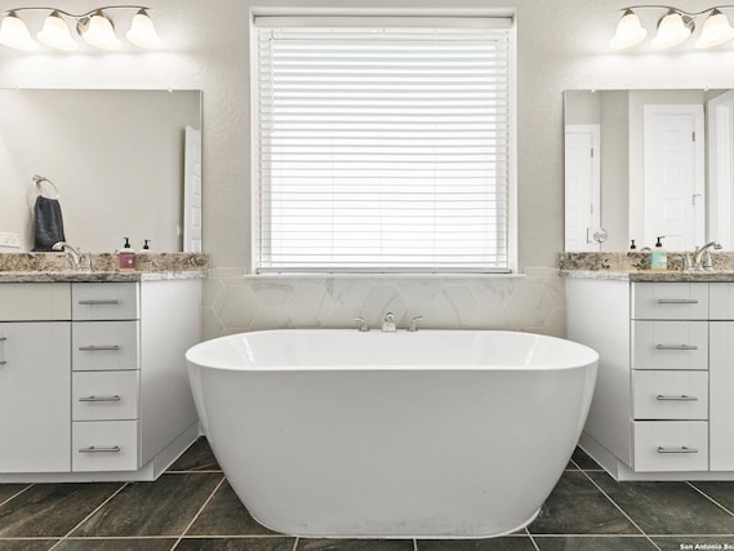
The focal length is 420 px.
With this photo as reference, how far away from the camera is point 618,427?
179 cm

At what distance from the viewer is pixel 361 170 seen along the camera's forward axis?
239cm

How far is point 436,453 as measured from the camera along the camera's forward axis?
1345mm

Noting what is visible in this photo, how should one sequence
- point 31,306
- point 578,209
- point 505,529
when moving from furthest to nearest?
point 578,209
point 31,306
point 505,529

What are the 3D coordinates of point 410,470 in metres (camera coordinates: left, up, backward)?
(-0.14, -0.63, -1.36)

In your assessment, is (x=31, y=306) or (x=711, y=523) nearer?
(x=711, y=523)

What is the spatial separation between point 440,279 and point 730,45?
6.57 feet

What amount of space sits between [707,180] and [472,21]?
5.04ft

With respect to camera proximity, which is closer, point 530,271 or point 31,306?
point 31,306

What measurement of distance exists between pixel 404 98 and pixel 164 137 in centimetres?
133

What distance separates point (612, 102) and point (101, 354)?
9.04ft

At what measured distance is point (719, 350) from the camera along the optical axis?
168 centimetres

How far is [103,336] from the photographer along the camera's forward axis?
1763 millimetres

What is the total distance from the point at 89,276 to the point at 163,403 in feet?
2.08

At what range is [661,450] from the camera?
1.68 m

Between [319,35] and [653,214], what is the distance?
6.78ft

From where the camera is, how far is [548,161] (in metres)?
2.28

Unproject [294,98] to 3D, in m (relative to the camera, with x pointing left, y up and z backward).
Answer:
(0.40, 0.99, -2.39)

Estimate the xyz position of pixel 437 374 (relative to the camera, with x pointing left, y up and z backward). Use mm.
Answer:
(-221, -308, -1311)

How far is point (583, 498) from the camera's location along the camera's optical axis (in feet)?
5.42

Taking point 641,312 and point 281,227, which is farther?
point 281,227

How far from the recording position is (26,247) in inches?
90.8

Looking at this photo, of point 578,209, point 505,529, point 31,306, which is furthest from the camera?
point 578,209
